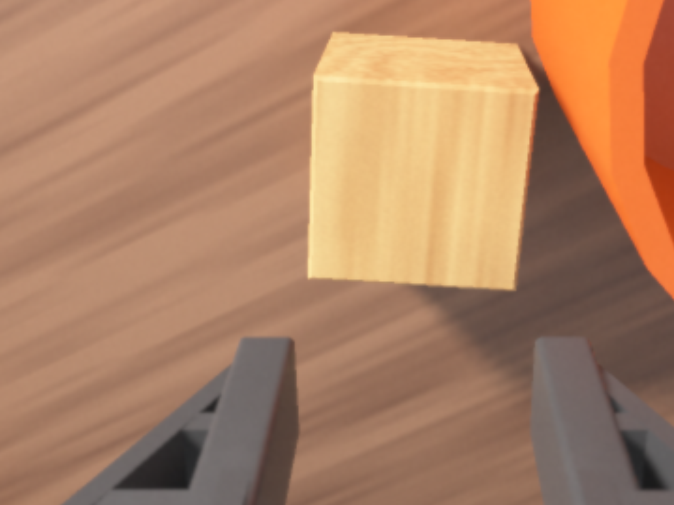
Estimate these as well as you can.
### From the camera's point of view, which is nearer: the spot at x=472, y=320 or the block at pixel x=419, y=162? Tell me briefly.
The block at pixel x=419, y=162 is closest.

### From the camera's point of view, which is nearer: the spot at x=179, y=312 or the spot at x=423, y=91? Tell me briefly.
The spot at x=423, y=91 is closest.

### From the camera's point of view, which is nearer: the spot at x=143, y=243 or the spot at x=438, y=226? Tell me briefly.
The spot at x=438, y=226 is closest.

